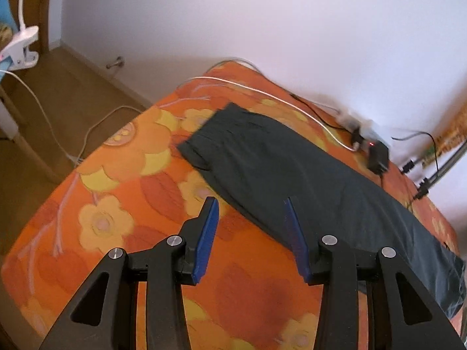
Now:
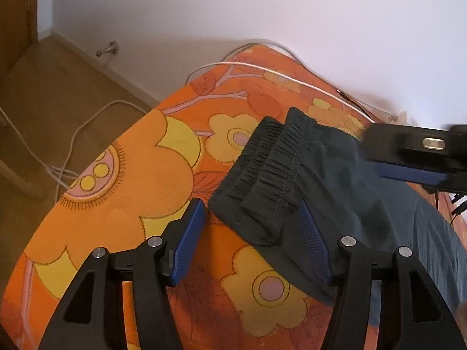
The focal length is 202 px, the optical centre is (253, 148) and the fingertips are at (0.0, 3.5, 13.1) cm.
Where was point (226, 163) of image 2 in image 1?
[189, 132]
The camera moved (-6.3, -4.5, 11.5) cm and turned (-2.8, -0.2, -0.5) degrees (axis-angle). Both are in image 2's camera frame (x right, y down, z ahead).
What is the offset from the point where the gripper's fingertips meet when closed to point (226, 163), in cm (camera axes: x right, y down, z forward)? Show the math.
Same point in image 1: (189, 132)
Lens distortion: small
Without the rotation = (189, 132) rotated by (2.8, 0.2, 0.5) degrees = (190, 121)
Shift in y = 121 − 163 = -42 px
Pixels from centre = 121 − 148 = -27 px
Depth = (focal length × move down − pixels from centre × move ahead) / shift = (202 × (-4.5) − (-27) × 11.5) / (-42) = (-909 − (-310.5)) / (-42) = -598.5 / (-42) = 14.2 cm
Right of the camera = (x − centre x) × depth / focal length = (226 − 253) × 14.2 / 202 = -1.9 cm
Down from the camera = (y − centre y) × depth / focal length = (163 − 148) × 14.2 / 202 = 1.1 cm
Offset = (right, down, depth) − fingertips = (-1.9, 1.1, 14.2) − (0.0, 3.5, 13.1) = (-1.9, -2.4, 1.1) cm
Between the fingers? no
